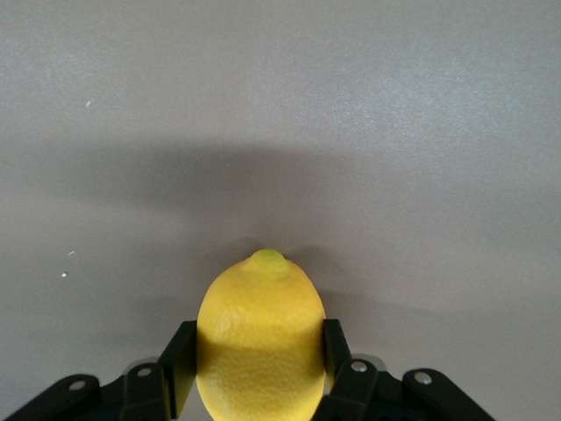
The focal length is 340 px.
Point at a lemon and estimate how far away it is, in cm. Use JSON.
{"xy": [261, 315], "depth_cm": 13.4}
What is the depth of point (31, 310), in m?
0.20
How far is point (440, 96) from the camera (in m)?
0.16
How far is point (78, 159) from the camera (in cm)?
18.2
